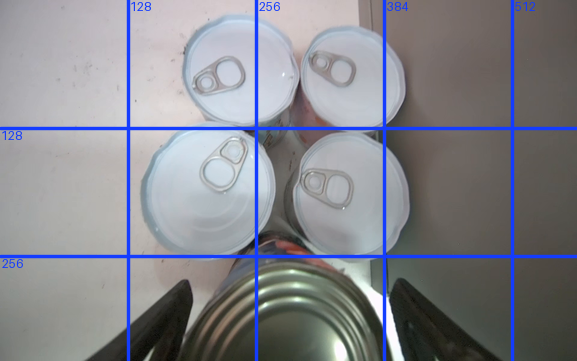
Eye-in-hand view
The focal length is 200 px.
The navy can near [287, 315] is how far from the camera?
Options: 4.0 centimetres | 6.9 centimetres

6.9 centimetres

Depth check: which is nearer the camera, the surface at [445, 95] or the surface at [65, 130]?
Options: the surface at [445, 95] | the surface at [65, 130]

the surface at [445, 95]

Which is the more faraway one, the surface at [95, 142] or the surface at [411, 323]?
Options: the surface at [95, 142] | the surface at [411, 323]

the surface at [95, 142]

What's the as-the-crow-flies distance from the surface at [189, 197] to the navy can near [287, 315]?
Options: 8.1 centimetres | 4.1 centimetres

8.1 centimetres

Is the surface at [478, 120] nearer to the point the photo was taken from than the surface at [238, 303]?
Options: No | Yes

No

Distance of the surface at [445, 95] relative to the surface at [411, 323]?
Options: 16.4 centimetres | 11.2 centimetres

11.2 centimetres

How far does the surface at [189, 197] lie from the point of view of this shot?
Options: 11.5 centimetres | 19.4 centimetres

11.5 centimetres

